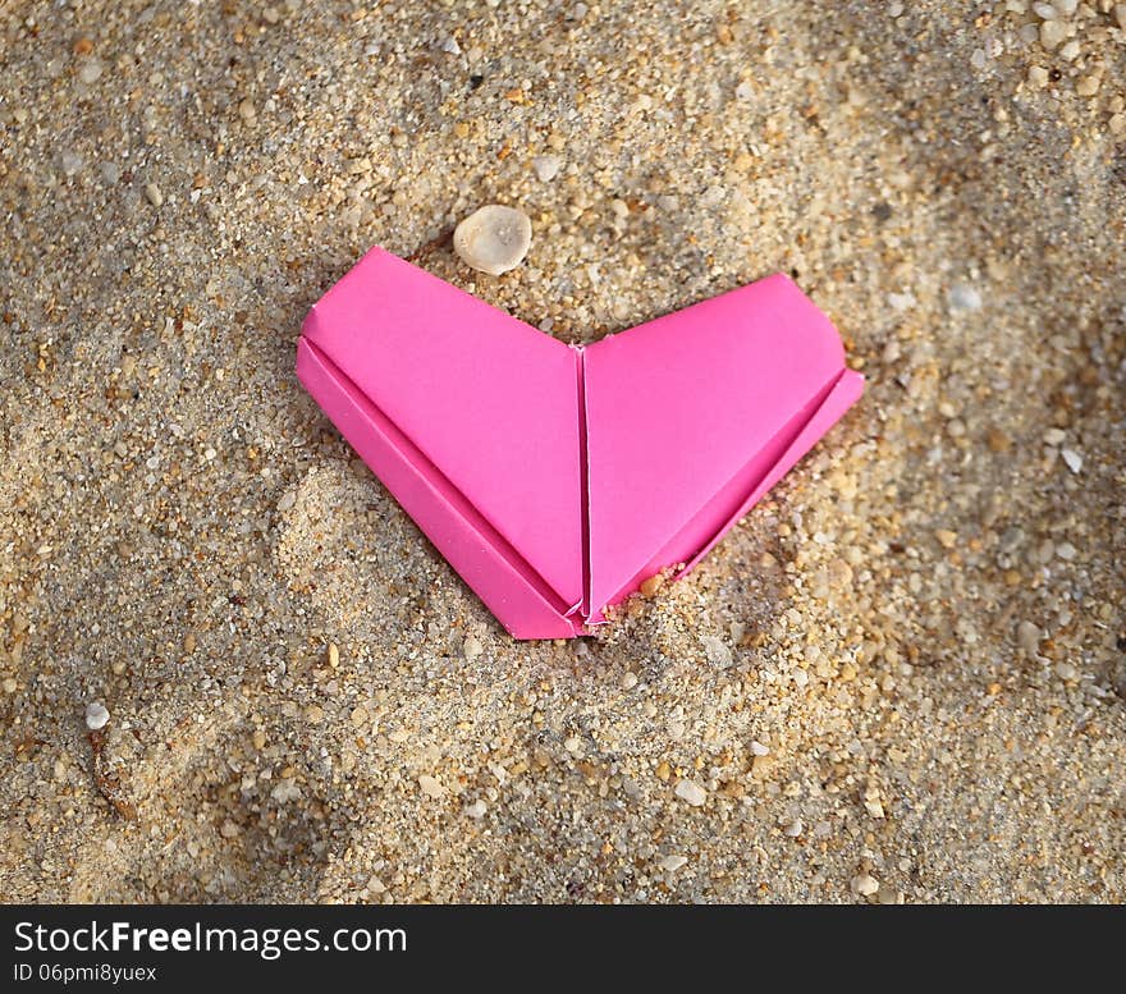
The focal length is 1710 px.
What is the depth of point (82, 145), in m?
0.23
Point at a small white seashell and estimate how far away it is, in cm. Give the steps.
Pixel: (494, 238)
Opposite edges: (454, 250), (531, 228)
Size in the image = sqrt((531 - 454)^2 + (250 - 228)^2) = 80 px
True size: about 1.1 cm
Depth = focal length * true size / size in the image = 1710 * 1.1 / 80 = 23.5 cm
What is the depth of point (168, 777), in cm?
22.4
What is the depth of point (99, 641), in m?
0.23
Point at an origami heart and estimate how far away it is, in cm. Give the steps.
Pixel: (570, 429)
Opposite edges: (324, 410), (815, 440)
Size in the image = sqrt((815 - 324)^2 + (440 - 410)^2) = 492 px
True size: about 6.4 cm
Depth = focal length * true size / size in the image = 1710 * 6.4 / 492 = 22.2 cm
